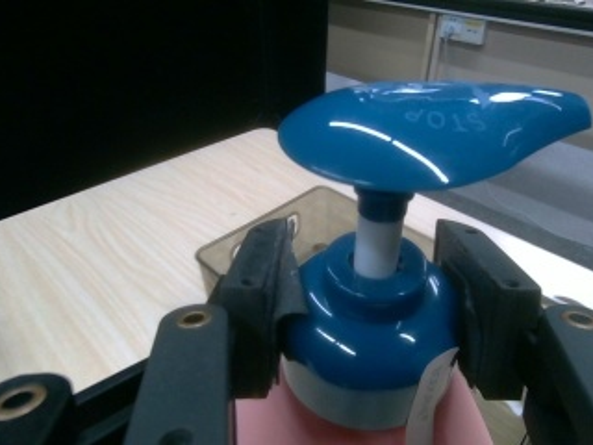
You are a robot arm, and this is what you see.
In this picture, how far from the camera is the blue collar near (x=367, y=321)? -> 2.9 inches
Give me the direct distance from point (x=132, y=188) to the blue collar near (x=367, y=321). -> 21.0 inches
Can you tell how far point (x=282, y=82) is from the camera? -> 58.0 inches
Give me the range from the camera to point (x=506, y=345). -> 2.8 inches
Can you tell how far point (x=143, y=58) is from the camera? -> 42.8 inches
